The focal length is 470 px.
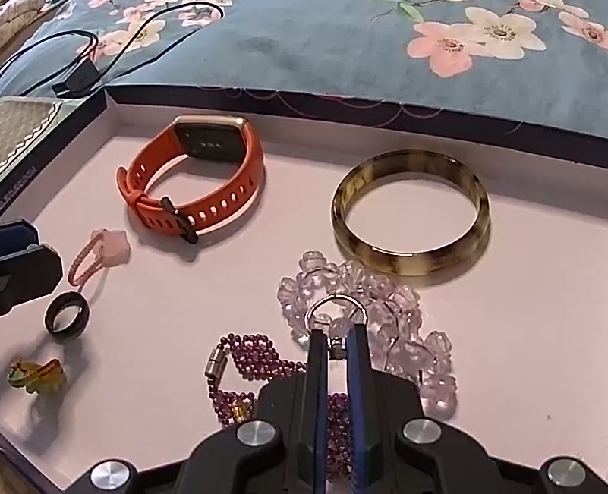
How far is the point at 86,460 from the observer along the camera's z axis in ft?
0.46

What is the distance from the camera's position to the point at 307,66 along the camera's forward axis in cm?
40.8

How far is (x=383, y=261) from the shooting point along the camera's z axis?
161mm

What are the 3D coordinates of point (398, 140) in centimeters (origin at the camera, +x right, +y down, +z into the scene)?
(4.1, -4.6, 19.4)

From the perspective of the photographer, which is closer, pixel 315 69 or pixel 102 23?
pixel 315 69

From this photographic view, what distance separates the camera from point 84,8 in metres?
0.84

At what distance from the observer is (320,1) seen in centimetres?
46.0

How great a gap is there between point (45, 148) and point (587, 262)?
0.28 m

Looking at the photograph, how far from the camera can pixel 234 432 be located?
7.9 centimetres

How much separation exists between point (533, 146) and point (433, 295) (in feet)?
0.24

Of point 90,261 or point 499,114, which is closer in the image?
point 90,261

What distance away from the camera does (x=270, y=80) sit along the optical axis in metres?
0.42

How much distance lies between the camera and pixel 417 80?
36.3cm

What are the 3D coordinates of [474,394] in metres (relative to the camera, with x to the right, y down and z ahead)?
(0.052, 0.046, 0.132)

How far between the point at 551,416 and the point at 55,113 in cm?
37.0

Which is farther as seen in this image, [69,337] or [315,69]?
[315,69]

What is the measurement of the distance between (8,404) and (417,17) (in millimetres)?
449

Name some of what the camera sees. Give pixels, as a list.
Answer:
- orange silicone watch (198,190)
